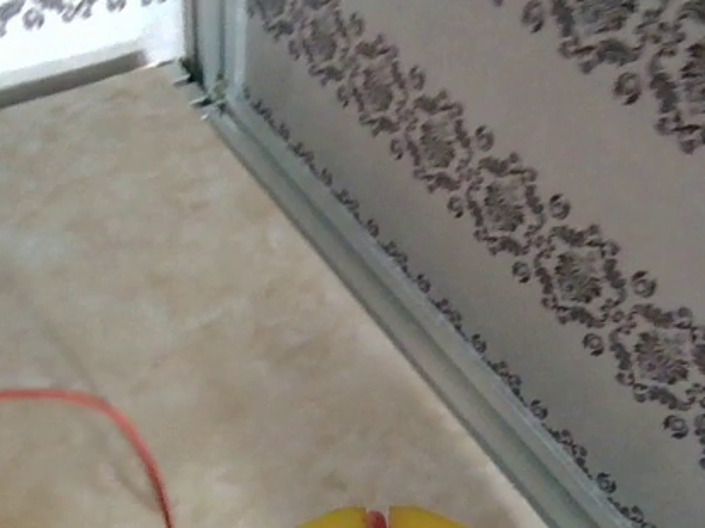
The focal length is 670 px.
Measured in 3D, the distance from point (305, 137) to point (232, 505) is 301 millimeters.
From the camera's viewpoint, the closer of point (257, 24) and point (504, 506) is point (504, 506).
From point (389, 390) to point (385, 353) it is 25 millimeters.
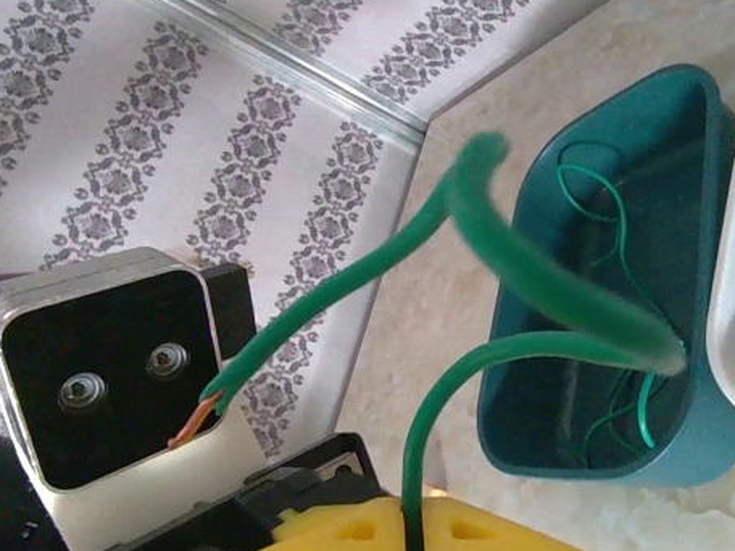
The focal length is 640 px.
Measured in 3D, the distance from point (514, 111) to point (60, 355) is 611 millimeters.
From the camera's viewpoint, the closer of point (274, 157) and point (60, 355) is point (60, 355).
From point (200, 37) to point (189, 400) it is 783 millimeters.
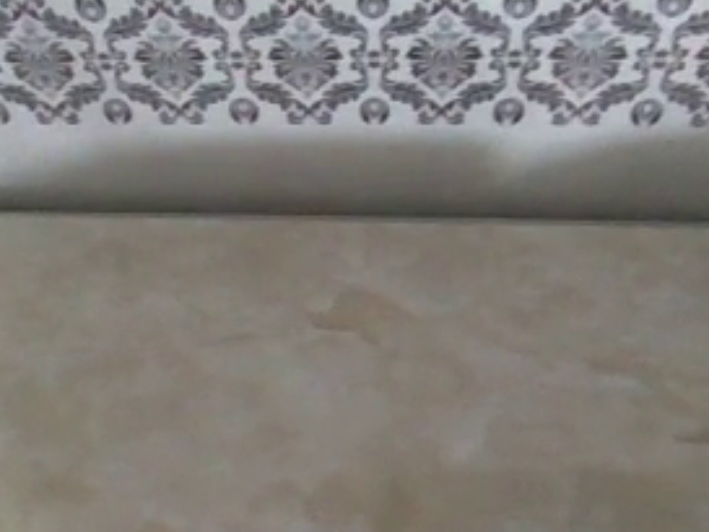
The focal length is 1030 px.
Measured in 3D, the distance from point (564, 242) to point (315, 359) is 128 millimeters.
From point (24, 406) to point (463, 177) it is 228 millimeters.
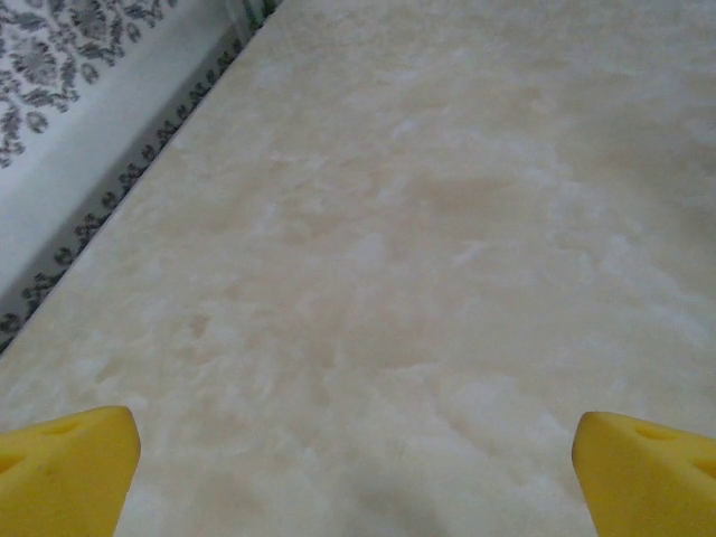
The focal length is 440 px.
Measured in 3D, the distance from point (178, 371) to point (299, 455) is 74 millimeters.
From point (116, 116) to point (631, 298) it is 382 millimeters.
